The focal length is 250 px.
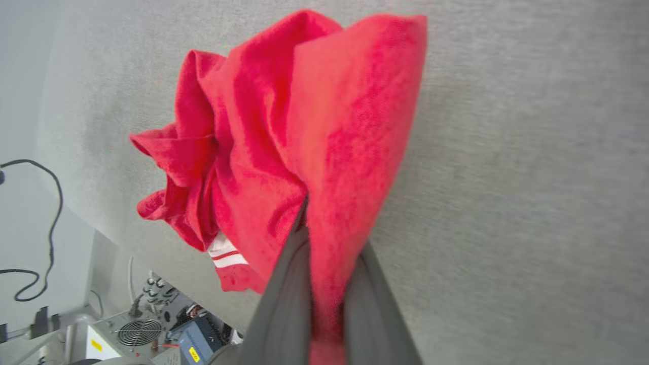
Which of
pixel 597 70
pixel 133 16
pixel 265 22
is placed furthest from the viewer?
pixel 133 16

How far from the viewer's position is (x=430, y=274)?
0.154m

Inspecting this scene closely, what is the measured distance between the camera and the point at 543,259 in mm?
131

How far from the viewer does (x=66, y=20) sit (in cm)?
36.4

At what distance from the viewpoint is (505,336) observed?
13.9cm

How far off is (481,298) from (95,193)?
40.5 centimetres

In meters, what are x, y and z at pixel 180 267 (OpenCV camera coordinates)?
(-0.141, 0.087, 0.243)

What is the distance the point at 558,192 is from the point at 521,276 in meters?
0.050

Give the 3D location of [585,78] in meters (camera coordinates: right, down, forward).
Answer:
(0.140, -0.054, 0.124)

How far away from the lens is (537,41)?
0.437 feet

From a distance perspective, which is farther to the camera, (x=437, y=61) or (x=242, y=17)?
(x=242, y=17)

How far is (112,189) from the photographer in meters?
0.280

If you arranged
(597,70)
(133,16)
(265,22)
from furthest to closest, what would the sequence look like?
(133,16)
(265,22)
(597,70)

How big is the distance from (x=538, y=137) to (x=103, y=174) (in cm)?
40.7

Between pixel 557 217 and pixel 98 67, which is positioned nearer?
pixel 557 217

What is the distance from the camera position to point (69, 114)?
320 millimetres

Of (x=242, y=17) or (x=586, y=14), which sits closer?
(x=586, y=14)

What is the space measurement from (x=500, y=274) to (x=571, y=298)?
3.6 centimetres

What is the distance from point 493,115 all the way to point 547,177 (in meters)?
0.044

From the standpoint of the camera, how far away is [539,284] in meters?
0.132

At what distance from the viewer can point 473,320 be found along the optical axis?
14.6 centimetres

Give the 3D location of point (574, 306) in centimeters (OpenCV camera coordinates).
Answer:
(13.6, 6.8, 12.6)

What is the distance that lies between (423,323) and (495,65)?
0.163m
